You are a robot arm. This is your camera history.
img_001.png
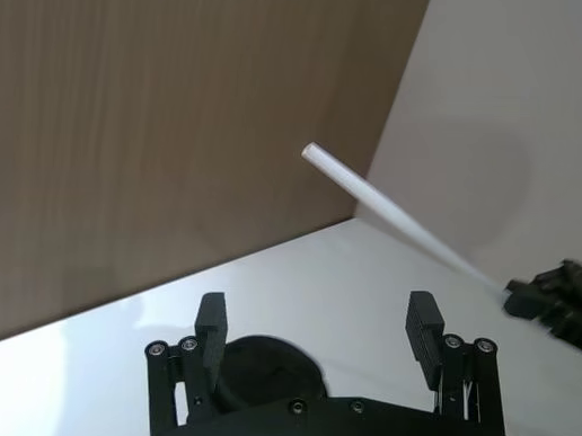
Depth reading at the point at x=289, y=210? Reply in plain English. The point at x=289, y=210 appears at a camera distance of 63.1cm.
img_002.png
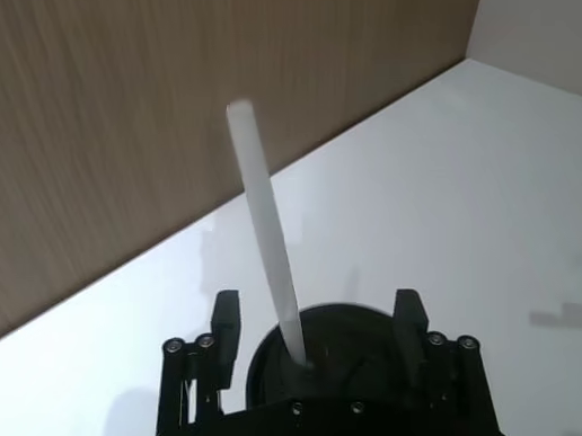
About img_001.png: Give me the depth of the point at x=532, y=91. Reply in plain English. Looking through the camera, the point at x=532, y=91 is about 65.7cm away.
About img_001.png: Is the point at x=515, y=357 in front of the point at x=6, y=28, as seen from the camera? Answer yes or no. No.
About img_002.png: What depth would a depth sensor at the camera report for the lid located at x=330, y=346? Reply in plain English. The range from the camera to the lid located at x=330, y=346 is 22.8cm.
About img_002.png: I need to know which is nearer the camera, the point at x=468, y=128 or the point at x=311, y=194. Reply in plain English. Of the point at x=311, y=194 and the point at x=468, y=128, the one nearer the lens is the point at x=311, y=194.
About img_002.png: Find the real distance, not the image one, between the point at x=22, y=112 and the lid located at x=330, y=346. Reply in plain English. Straight-line distance, the point at x=22, y=112 to the lid located at x=330, y=346: 21.7cm.
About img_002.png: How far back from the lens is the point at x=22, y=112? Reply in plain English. Along the camera's viewing axis, the point at x=22, y=112 is 25.4cm out.
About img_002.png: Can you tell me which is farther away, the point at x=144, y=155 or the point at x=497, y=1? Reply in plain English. Looking at the point at x=144, y=155 and the point at x=497, y=1, the one further back is the point at x=497, y=1.
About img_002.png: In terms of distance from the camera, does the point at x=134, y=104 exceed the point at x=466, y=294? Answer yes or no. No.
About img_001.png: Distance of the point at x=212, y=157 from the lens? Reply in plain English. The distance from the camera to the point at x=212, y=157 is 47.3cm.
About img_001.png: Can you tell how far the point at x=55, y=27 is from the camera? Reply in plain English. The point at x=55, y=27 appears at a camera distance of 30.5cm.
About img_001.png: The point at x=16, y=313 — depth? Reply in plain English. Seen from the camera, the point at x=16, y=313 lies at a depth of 38.0cm.
